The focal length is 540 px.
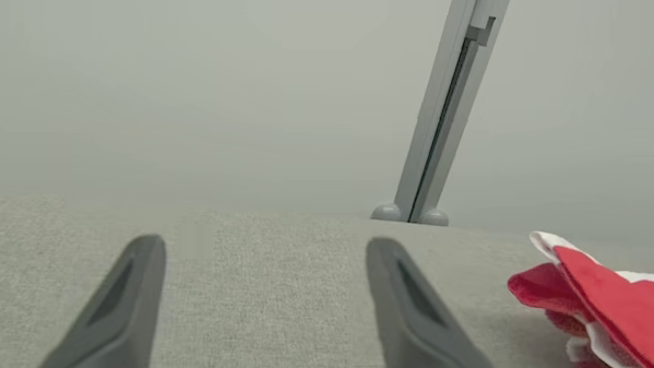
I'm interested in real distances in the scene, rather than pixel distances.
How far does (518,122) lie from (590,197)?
17.2 centimetres

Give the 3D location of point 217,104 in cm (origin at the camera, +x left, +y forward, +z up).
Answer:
(13.7, 67.0, 10.1)

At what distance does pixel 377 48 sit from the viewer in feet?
2.19

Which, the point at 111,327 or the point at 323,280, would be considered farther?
the point at 323,280

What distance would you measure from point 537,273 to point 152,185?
0.54 meters

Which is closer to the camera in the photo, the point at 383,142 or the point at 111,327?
the point at 111,327

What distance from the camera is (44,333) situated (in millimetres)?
248

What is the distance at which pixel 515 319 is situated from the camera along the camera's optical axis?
0.33 meters

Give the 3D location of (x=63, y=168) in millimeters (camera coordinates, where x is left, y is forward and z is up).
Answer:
(344, 679, 22)

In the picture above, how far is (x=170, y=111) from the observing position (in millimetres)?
666

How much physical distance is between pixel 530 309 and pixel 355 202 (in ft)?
1.39

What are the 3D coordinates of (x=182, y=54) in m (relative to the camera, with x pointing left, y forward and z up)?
(0.172, 0.640, 0.157)

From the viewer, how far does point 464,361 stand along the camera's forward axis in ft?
0.24

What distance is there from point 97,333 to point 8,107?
2.227 ft

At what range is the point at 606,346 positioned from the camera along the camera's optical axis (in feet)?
0.83

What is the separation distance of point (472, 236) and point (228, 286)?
0.676ft

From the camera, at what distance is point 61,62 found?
62.4cm

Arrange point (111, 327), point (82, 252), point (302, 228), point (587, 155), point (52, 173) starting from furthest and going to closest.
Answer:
point (587, 155) → point (52, 173) → point (302, 228) → point (82, 252) → point (111, 327)

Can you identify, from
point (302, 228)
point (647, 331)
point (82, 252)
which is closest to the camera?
point (647, 331)

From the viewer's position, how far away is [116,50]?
62.7 centimetres

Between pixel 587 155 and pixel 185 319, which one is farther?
pixel 587 155

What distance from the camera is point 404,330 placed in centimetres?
7.9

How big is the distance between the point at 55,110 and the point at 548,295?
59.8 cm
